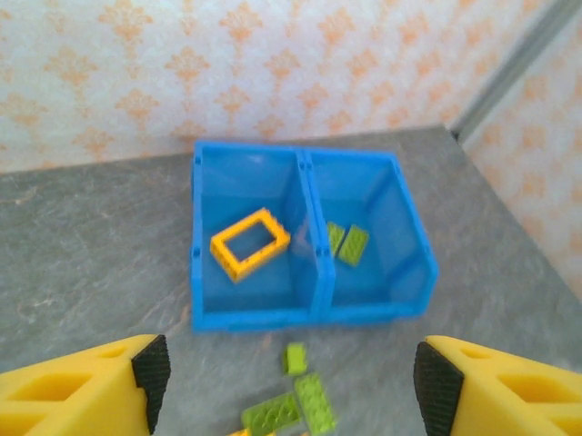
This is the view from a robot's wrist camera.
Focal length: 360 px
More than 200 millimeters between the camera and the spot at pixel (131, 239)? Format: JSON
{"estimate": true}
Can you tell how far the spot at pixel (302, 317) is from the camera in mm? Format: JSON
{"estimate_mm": 440}
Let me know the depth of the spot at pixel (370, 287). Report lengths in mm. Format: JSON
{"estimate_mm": 544}
